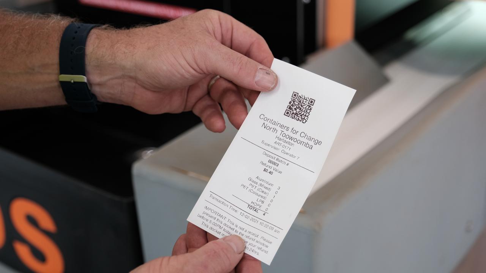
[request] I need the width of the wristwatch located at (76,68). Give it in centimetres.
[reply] 2.4 centimetres
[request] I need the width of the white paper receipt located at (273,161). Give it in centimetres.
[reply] 7.6 centimetres
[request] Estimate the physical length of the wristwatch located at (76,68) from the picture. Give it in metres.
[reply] 0.087 metres
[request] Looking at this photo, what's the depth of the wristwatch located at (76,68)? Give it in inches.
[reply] 29.3 inches
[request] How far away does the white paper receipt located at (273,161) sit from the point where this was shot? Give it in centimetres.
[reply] 63.6 centimetres
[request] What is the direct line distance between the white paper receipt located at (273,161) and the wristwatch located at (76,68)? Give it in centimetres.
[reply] 23.4 centimetres
